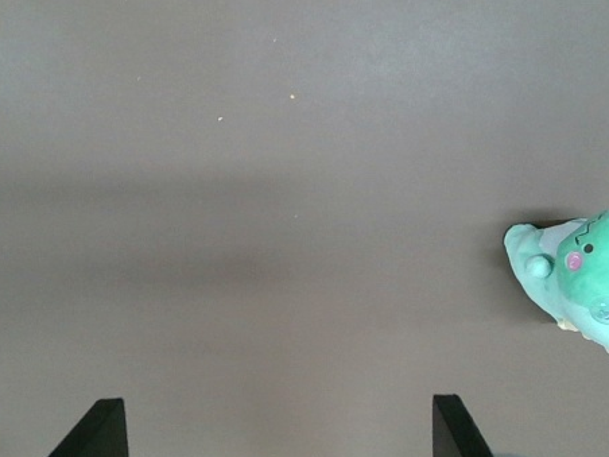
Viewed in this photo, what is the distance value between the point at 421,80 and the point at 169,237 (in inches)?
13.24

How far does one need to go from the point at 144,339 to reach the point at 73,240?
145 mm

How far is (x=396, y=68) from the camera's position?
1.832 feet

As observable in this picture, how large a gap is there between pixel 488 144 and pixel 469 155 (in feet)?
0.08

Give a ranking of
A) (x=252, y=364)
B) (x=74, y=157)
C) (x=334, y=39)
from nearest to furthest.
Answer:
(x=334, y=39)
(x=74, y=157)
(x=252, y=364)

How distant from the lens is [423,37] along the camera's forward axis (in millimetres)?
550

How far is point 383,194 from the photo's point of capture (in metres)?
0.59

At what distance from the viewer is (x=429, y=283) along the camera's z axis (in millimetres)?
613

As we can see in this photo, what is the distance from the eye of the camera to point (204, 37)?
1.829 feet

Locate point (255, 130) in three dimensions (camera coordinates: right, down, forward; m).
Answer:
(-0.054, -0.109, 0.579)

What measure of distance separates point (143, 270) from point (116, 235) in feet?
0.17

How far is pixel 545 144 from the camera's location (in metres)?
0.57

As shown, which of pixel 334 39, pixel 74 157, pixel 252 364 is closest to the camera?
pixel 334 39

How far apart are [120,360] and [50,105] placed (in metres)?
0.31

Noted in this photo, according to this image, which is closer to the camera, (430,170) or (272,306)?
(430,170)

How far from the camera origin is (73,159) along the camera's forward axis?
1.947 feet

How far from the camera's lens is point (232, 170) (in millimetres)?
590

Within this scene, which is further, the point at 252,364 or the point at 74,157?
the point at 252,364

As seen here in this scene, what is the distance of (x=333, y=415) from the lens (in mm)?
659

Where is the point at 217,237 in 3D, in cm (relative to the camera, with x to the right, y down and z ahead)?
(-10.1, 1.1, 60.9)

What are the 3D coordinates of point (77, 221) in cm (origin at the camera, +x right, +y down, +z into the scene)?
(-26.4, -0.8, 61.1)

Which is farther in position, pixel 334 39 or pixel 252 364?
pixel 252 364

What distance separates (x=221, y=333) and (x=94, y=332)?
0.16 metres
